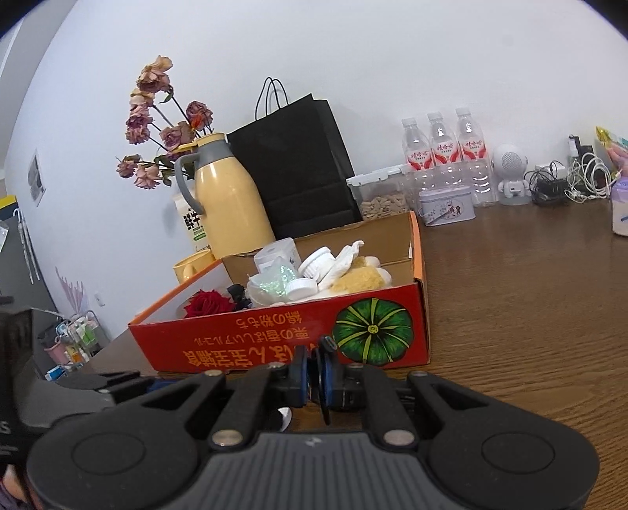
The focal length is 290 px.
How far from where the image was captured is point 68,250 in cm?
137.3

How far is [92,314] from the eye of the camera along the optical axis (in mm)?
1501

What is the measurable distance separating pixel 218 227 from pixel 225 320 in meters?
0.381

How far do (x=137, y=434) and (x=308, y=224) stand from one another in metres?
0.630

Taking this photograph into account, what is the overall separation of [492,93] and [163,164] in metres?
0.863

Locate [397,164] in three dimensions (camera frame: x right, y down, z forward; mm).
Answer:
(197, -283, 637)

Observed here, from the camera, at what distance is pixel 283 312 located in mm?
219

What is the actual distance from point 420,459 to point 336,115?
73.1cm

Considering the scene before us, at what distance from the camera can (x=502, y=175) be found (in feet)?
1.682

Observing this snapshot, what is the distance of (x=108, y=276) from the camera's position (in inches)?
50.29

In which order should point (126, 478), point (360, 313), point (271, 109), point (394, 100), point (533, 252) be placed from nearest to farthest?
point (126, 478) < point (360, 313) < point (533, 252) < point (394, 100) < point (271, 109)

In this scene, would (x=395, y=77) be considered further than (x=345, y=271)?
Yes

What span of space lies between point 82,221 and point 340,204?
4.761 ft

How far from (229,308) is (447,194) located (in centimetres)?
44.4

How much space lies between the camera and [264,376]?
0.087 m

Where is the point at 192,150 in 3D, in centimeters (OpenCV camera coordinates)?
(-26.1, -28.4, 54.0)

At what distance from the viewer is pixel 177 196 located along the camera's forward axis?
0.689 meters

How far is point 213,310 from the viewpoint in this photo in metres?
0.306

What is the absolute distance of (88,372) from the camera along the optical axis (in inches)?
15.75

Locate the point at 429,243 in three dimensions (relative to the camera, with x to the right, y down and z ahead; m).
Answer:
(0.189, -0.065, 0.455)

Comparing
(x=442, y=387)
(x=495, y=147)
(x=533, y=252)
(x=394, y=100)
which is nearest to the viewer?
(x=442, y=387)

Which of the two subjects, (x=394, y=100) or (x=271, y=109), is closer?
(x=394, y=100)

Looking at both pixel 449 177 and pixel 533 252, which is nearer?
pixel 533 252
